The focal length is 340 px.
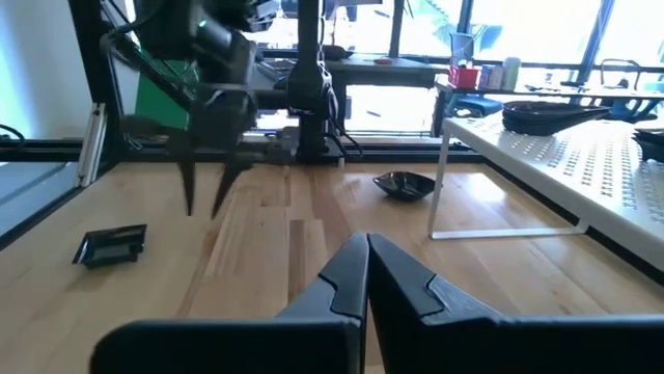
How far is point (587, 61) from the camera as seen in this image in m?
3.46

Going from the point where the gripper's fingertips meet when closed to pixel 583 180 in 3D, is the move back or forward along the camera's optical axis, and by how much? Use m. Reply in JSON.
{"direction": "forward", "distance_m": 0.112}

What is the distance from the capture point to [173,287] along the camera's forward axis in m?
0.33

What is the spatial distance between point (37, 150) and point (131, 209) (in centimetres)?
30.7

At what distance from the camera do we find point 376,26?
302.9 centimetres

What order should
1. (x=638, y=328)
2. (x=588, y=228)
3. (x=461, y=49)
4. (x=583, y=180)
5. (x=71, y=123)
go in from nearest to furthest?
(x=638, y=328) → (x=583, y=180) → (x=588, y=228) → (x=71, y=123) → (x=461, y=49)

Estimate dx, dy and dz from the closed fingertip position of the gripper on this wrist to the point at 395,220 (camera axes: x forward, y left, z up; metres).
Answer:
(0.367, -0.071, -0.027)

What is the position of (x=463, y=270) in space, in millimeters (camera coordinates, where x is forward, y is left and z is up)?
(379, -142, -93)

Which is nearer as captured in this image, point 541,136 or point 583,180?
point 583,180

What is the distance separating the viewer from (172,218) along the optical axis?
44.8cm

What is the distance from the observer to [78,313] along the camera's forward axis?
11.59 inches

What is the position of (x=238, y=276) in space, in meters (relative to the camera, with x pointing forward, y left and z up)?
(0.349, 0.104, -0.092)

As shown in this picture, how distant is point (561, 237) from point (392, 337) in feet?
1.57

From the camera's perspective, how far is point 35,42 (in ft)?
8.07

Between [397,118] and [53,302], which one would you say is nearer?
[53,302]

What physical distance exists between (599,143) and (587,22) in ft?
13.47

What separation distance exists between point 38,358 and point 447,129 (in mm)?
420

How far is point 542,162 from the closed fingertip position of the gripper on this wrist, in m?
0.20

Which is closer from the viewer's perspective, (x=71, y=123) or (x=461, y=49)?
(x=71, y=123)

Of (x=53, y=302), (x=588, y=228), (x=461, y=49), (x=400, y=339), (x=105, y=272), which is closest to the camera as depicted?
(x=400, y=339)

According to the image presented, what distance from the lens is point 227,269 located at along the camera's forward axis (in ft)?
1.18

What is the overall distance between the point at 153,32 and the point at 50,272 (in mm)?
262

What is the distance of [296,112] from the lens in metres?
0.65

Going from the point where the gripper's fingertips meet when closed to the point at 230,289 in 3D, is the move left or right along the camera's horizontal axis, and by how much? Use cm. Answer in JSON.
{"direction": "left", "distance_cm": 11.7}

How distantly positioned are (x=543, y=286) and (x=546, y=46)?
153.19 inches

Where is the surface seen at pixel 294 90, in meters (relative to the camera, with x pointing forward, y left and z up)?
(0.603, 0.079, 0.175)

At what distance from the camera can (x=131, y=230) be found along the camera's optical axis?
391mm
